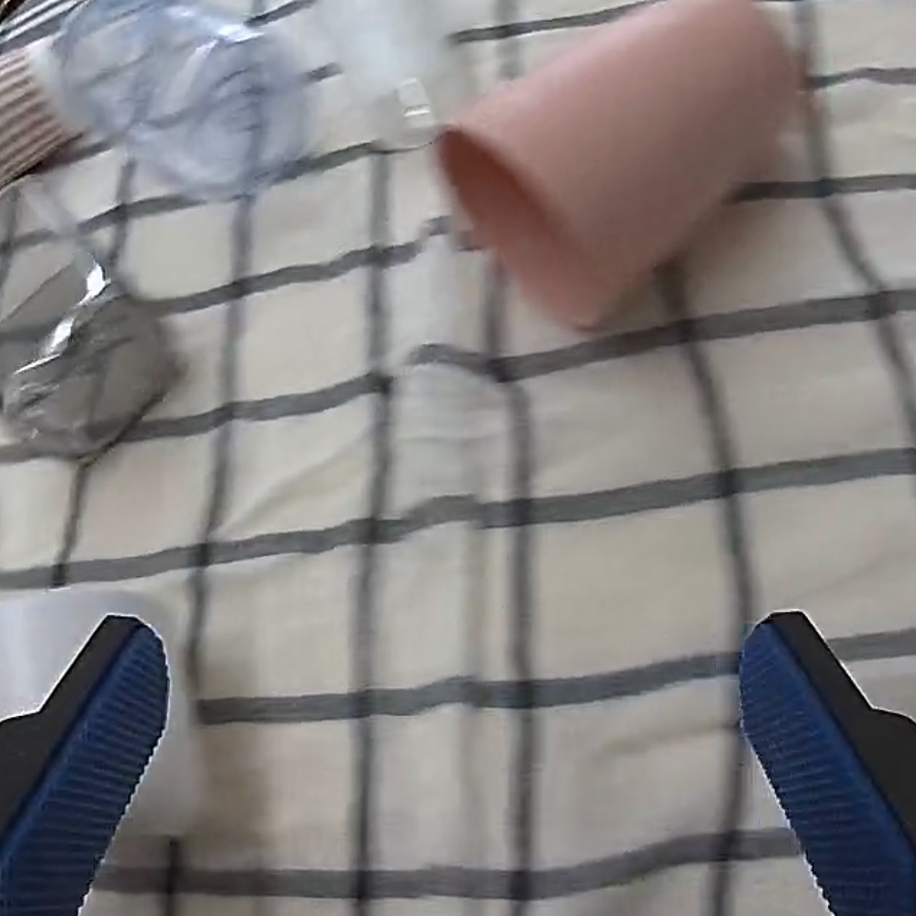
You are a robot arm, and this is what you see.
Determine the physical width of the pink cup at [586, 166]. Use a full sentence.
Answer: Measured across, the pink cup at [586, 166] comes to 6.2 centimetres.
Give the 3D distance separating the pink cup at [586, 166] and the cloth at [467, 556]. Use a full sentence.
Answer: The straight-line distance between the pink cup at [586, 166] and the cloth at [467, 556] is 11.1 centimetres.
